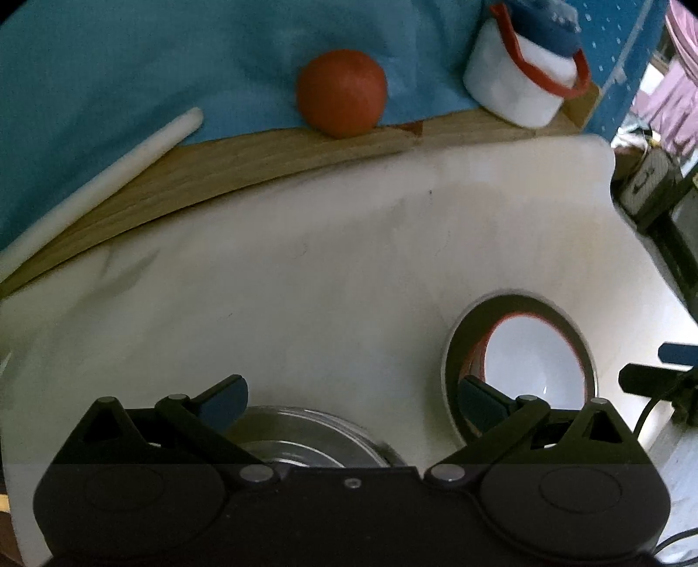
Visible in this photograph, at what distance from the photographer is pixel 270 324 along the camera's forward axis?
224 mm

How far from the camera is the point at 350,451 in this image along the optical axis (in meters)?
0.166

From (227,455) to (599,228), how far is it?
432 millimetres

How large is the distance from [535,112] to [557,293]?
18.4 cm

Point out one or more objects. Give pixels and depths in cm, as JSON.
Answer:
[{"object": "white stick", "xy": [109, 174], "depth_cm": 17.5}, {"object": "wooden ledge", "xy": [217, 174], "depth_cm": 20.9}, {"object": "shallow steel plate", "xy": [305, 432], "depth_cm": 17.0}, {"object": "red handle", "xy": [539, 77], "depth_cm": 19.9}, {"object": "red ball", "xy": [343, 97], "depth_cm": 19.9}]

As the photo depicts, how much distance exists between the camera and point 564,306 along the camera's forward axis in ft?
0.831

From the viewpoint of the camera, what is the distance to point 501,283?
0.846 ft

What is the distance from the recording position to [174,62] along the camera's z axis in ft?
0.550

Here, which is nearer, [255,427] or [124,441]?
[124,441]

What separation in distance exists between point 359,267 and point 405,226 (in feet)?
0.198

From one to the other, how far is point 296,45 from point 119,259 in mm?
227

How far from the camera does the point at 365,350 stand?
222 millimetres

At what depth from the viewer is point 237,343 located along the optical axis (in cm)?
21.5

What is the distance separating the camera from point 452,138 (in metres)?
0.259

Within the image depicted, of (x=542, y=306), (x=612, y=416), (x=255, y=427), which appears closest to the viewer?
(x=612, y=416)

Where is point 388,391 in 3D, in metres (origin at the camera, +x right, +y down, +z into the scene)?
(0.026, 0.062, 0.210)

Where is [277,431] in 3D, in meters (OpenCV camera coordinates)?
(-0.041, 0.076, 0.171)

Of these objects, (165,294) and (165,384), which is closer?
(165,384)
